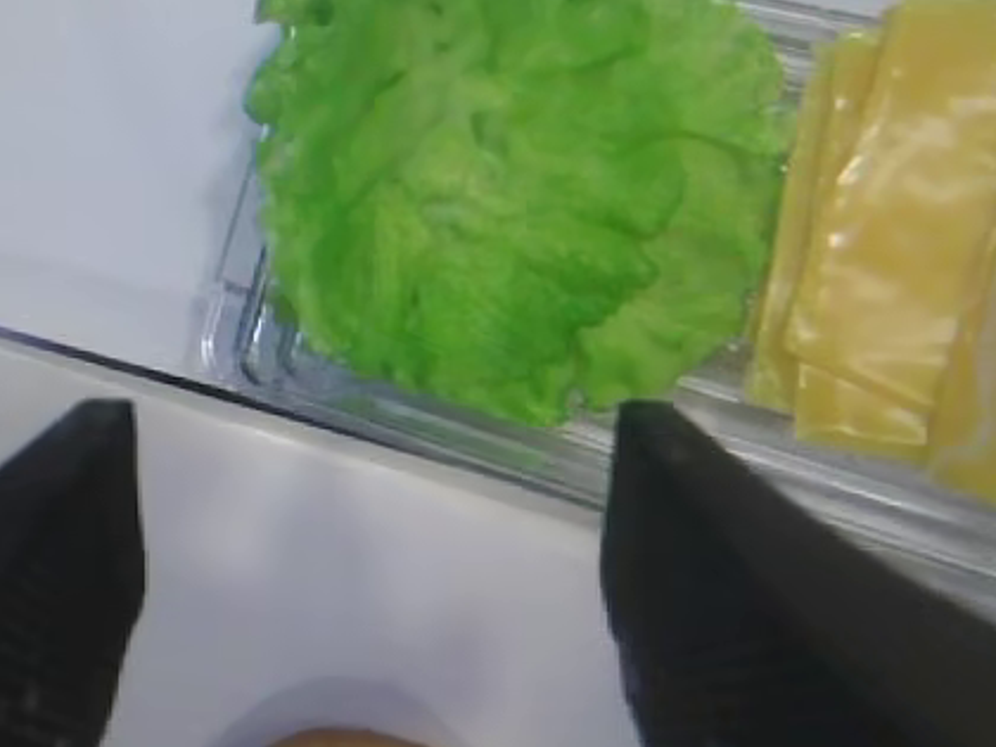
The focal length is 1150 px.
Ignoring sideways offset, the ruffled green lettuce @ 501,226 is ahead of the fingertips along the approach axis by 13.2 cm.
For alignment with the ruffled green lettuce @ 501,226, the direction of travel is right.
